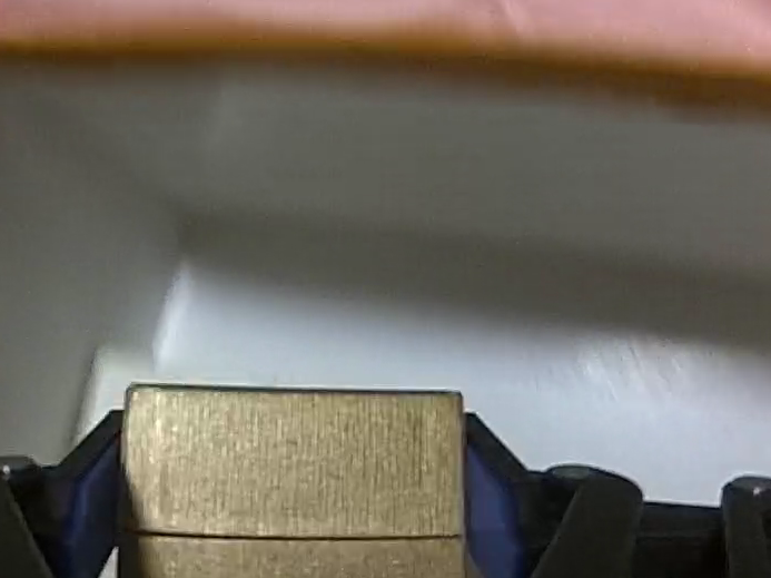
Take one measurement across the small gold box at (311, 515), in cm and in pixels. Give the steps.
Real size ~ 4.9 cm
Edges: (123, 510), (462, 519)
Size in the image = sqrt((462 - 123)**2 + (519 - 510)**2) = 339 px
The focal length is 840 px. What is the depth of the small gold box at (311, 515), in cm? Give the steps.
Distance = focal length * real size / size in the image = 840 * 4.9 / 339 = 12.1 cm
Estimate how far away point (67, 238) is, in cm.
21.1
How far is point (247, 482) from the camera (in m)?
0.115
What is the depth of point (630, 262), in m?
0.204
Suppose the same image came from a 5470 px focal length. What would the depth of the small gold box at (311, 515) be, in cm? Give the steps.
Distance = focal length * real size / size in the image = 5470 * 4.9 / 339 = 79.1 cm
